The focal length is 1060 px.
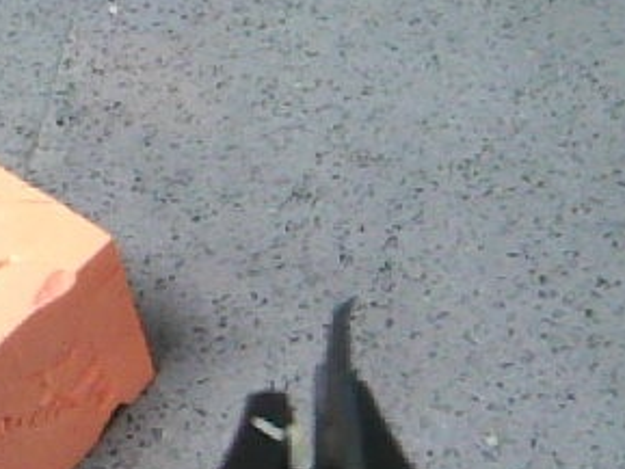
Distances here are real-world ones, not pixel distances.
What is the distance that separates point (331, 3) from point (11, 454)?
195mm

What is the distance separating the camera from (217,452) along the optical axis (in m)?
0.26

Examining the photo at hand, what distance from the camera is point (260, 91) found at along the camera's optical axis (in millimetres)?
338

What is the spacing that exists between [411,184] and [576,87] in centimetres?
6.5

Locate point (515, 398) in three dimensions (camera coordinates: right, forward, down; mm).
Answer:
(50, 266, 40)

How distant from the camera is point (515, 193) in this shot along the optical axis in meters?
0.31

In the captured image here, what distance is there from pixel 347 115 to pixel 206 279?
73 millimetres

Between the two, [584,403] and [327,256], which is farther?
[327,256]

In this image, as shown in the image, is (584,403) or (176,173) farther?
(176,173)

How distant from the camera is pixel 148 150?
1.066 feet

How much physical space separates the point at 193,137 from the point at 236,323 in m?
0.07

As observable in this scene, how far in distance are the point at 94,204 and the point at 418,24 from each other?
0.409 ft

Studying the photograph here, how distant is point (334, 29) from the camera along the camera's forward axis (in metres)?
0.35

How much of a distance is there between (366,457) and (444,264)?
0.20 meters

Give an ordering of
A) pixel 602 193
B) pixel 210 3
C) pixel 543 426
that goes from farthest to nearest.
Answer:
1. pixel 210 3
2. pixel 602 193
3. pixel 543 426

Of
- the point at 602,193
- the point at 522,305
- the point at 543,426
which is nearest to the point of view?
the point at 543,426

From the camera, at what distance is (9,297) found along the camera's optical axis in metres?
0.22

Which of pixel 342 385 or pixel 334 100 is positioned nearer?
pixel 342 385

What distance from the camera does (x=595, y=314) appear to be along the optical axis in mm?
280

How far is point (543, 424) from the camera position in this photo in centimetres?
26.2

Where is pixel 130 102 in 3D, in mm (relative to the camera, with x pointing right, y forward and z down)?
(-58, 338, -42)

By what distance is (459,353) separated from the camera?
0.903 feet

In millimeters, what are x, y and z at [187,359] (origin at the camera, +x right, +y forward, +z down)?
(-33, 278, 32)
